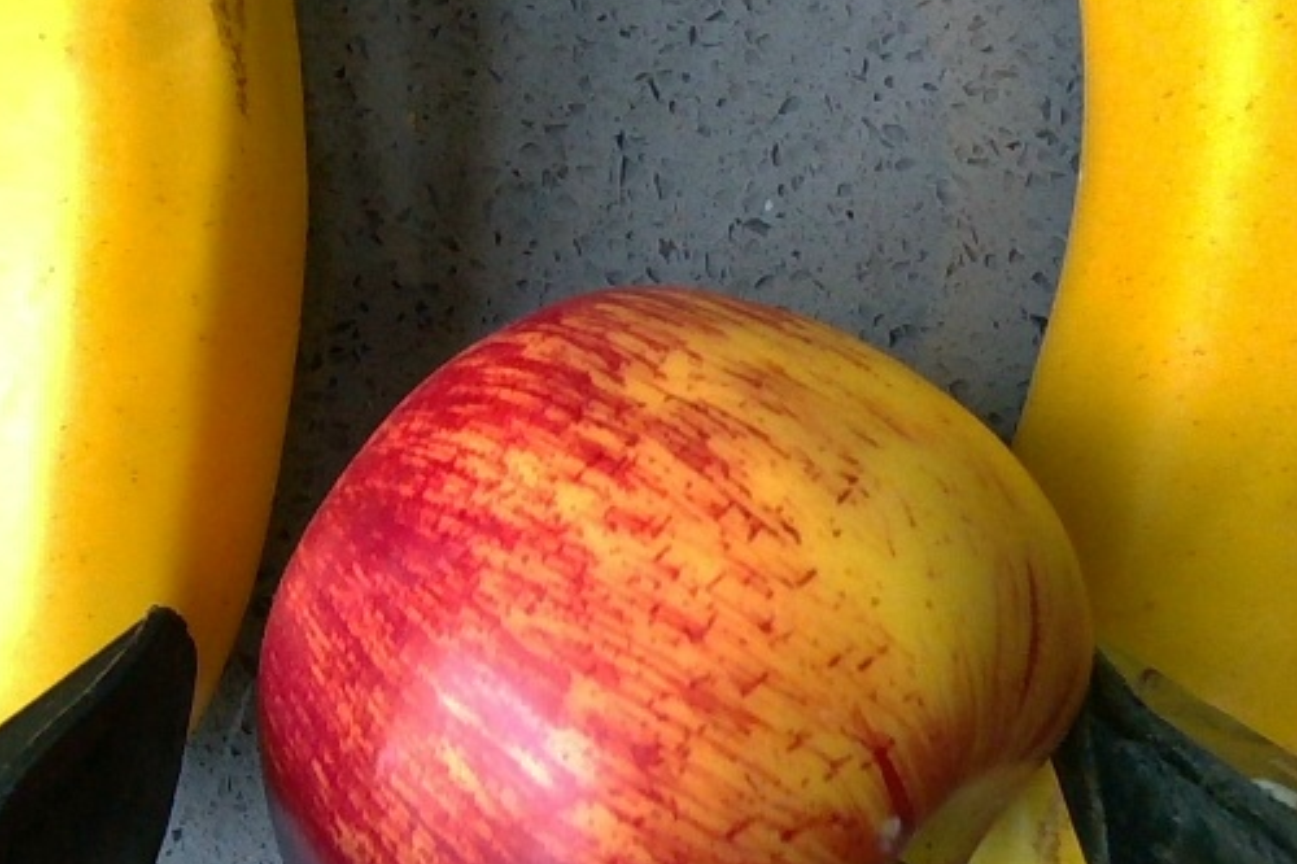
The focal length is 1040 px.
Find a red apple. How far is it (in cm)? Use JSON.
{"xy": [667, 652], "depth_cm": 6.9}
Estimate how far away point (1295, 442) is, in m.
0.11
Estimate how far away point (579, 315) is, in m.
0.09
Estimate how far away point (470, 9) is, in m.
0.14
